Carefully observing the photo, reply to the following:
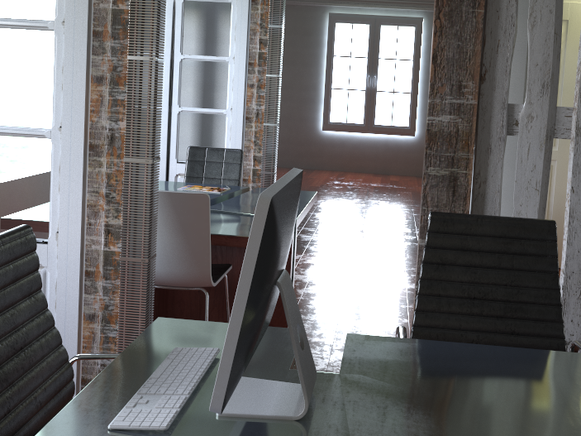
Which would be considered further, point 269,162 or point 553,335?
point 269,162

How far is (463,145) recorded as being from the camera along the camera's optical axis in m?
2.64

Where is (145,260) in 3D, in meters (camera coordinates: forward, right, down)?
(2.96, -0.57, 0.16)

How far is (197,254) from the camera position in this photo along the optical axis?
3390mm

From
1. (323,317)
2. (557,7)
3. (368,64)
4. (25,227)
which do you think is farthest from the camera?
(368,64)

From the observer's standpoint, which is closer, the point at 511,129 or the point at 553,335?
the point at 553,335

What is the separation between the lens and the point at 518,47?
2.85 metres

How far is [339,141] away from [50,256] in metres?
9.69

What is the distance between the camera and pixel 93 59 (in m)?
2.87

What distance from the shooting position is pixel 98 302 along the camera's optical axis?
304 cm

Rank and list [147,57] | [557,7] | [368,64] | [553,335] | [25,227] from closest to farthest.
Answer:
[25,227], [553,335], [557,7], [147,57], [368,64]

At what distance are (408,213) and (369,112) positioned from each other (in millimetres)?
4035

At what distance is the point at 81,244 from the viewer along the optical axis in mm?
3030

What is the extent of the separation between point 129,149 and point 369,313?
90.4 inches

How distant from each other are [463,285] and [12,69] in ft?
6.41

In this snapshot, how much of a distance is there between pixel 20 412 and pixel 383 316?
3.18m

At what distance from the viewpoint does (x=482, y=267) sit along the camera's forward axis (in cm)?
240

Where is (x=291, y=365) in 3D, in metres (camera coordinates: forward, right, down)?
(1.84, 0.00, 0.36)

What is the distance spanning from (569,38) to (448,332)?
4.28 meters

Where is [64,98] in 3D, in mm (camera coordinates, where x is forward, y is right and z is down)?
(2929, -895, -477)

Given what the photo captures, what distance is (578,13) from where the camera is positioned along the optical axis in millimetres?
5765

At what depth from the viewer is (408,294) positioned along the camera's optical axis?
5.20 m

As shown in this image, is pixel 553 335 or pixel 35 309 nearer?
pixel 35 309
